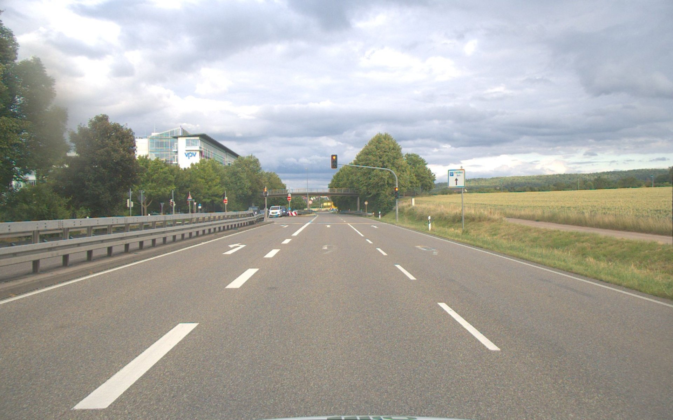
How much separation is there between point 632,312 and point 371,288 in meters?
4.40

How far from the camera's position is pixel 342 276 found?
12.2 metres

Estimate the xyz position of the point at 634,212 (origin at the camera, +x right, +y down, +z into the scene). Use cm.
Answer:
(1484, 28, 2871)

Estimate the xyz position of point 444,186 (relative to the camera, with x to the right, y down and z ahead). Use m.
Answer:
(5.82, -1.10, 32.11)

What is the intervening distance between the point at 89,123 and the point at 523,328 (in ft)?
153

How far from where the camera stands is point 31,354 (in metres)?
5.81

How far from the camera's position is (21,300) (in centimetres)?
910

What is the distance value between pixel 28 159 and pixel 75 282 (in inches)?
898

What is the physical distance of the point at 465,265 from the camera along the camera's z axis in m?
14.7

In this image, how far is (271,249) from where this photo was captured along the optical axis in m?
19.5

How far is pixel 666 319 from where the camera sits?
304 inches

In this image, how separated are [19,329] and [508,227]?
28.6 m

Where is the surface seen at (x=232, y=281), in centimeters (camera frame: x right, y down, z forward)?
(-221, 144, 1140)

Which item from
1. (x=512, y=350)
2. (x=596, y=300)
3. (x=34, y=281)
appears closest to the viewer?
(x=512, y=350)

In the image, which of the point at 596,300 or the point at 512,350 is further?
the point at 596,300

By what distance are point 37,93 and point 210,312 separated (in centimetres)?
2667

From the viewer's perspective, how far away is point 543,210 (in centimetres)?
4006

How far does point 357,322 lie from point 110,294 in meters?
4.79

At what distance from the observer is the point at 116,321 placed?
24.5 ft

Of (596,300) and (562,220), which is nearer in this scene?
(596,300)

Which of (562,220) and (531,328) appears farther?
(562,220)

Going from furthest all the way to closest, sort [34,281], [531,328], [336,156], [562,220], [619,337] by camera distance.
[336,156] > [562,220] > [34,281] > [531,328] > [619,337]

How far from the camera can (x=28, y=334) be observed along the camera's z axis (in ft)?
22.2
